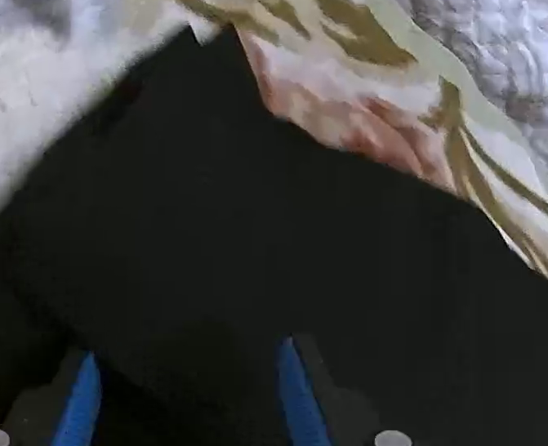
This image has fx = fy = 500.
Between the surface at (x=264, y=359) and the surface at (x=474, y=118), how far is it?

~36.3 cm

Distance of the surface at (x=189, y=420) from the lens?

~10.9 cm

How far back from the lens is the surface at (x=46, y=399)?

~8.2 cm

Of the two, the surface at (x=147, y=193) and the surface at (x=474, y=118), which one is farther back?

the surface at (x=474, y=118)

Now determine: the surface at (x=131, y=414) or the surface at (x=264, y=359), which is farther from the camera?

the surface at (x=264, y=359)

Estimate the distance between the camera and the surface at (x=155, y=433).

~10.9 cm

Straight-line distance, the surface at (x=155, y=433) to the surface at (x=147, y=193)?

~6.2 cm

